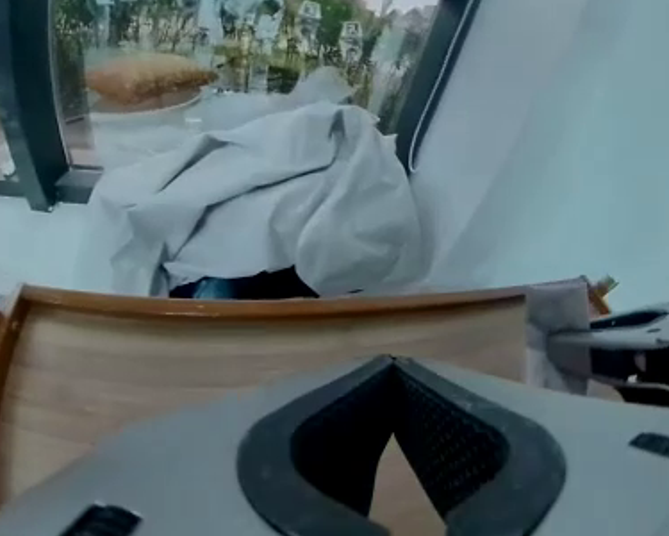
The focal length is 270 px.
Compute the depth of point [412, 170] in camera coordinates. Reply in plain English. In camera coordinates, point [412, 170] has a depth of 22.1 inches.
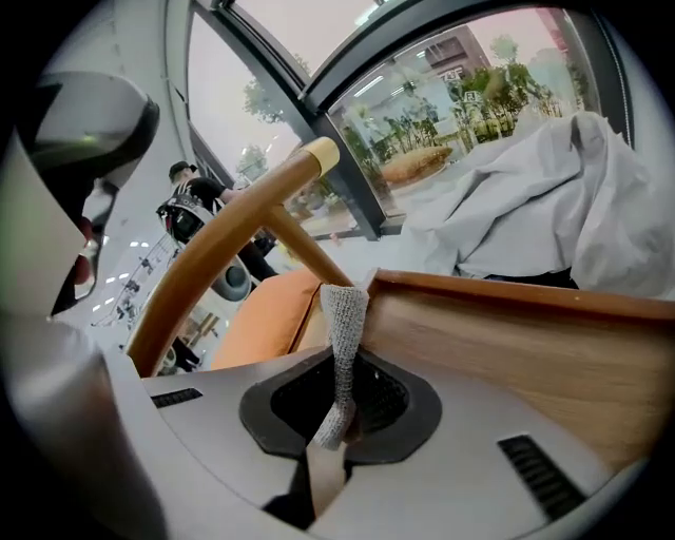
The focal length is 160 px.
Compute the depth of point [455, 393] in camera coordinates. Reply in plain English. In camera coordinates, point [455, 393] has a depth of 2.6 inches.
